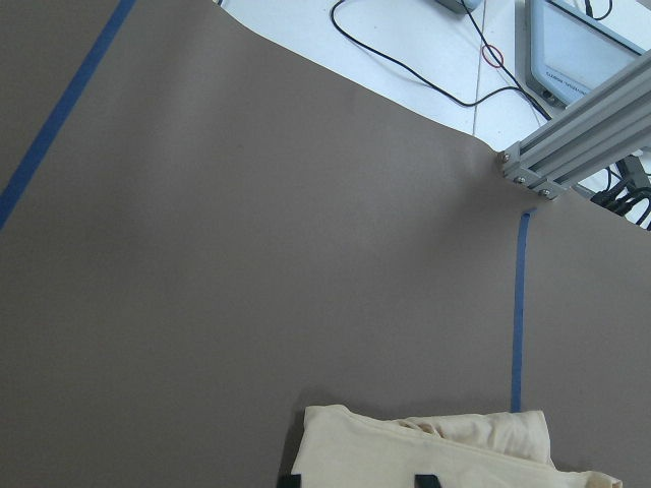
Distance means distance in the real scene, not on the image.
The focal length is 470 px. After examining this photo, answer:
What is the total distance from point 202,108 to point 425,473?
316mm

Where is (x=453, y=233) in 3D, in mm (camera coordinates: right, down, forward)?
(114, -12, 425)

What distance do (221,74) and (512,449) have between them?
0.378 m

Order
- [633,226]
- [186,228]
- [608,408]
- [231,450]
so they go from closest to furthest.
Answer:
[231,450]
[186,228]
[608,408]
[633,226]

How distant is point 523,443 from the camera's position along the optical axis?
0.373 meters

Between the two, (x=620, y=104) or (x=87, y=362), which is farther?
(x=620, y=104)

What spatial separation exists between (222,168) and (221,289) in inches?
3.73

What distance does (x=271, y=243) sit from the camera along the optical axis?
351mm

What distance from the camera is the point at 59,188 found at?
30.6 centimetres

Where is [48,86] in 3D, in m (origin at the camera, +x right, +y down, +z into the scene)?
(-0.192, -0.111, 0.326)

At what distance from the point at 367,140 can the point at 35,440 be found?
326 mm

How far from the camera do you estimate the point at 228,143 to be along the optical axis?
0.367 meters

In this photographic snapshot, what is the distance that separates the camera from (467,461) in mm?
347

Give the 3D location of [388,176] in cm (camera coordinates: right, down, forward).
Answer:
(5.5, -6.2, 41.9)

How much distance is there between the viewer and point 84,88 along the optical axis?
336 mm

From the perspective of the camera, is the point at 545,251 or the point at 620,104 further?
the point at 545,251

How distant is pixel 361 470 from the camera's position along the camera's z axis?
1.022ft

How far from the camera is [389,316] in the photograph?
1.211 feet

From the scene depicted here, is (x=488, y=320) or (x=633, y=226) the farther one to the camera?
(x=633, y=226)

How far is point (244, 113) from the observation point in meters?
0.383

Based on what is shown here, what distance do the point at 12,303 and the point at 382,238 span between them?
0.262 meters

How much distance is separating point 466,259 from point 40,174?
1.100ft

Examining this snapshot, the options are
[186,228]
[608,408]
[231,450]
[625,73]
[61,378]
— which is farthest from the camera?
[608,408]
